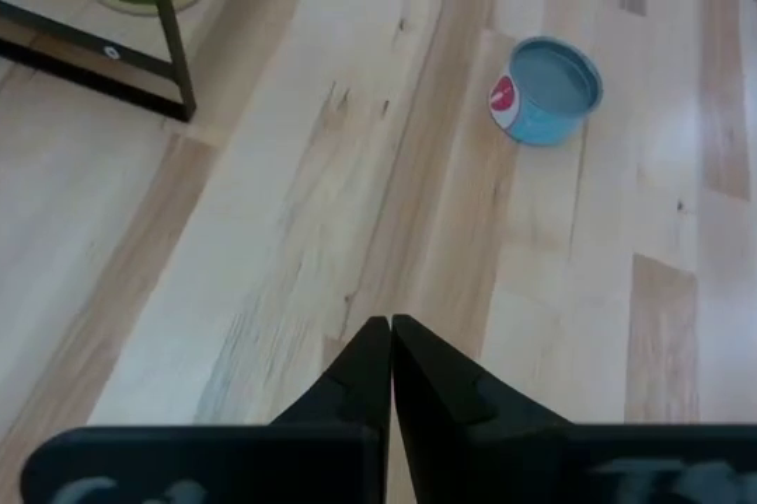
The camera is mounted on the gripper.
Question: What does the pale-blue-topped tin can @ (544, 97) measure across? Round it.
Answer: 2in

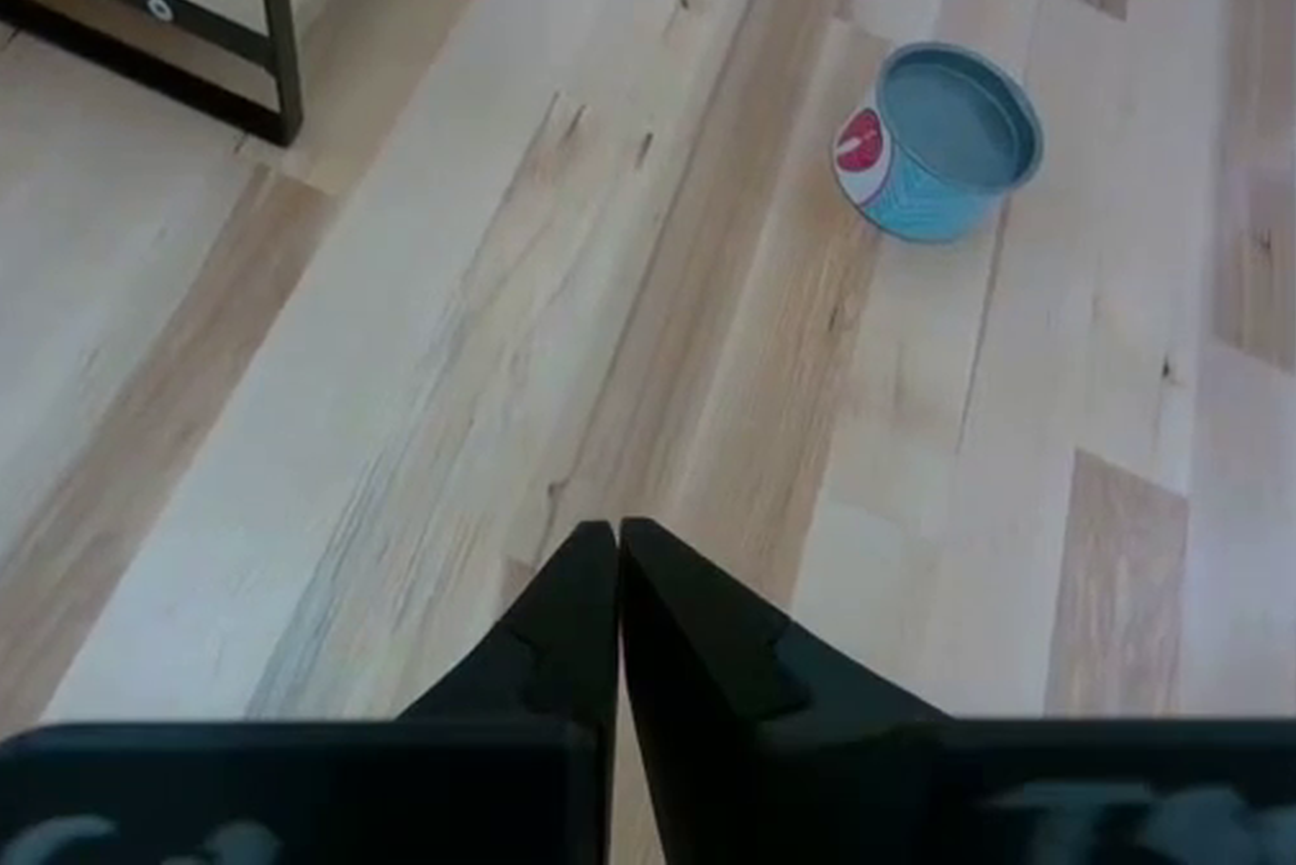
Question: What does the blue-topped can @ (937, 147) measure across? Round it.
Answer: 2in

